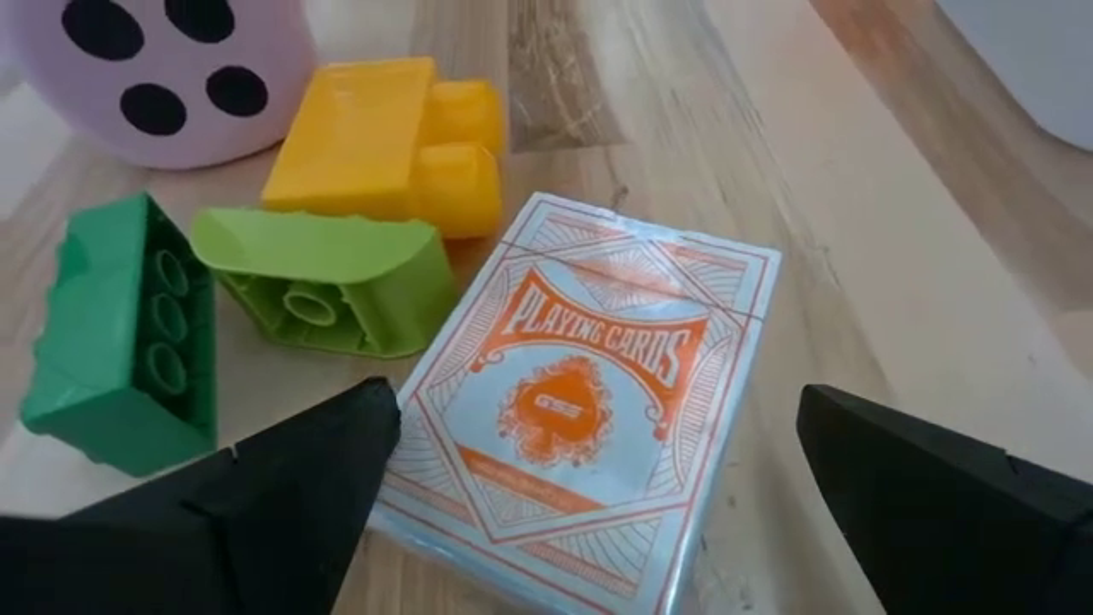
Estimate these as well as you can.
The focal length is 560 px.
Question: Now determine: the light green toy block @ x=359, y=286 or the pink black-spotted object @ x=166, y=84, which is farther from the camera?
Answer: Farther: the pink black-spotted object

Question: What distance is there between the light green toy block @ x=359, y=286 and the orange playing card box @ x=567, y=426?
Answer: ~0.055 metres

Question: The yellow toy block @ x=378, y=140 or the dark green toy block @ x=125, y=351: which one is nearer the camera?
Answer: The dark green toy block is nearer.

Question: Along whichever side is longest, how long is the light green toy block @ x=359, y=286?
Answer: Maybe 0.055 metres.

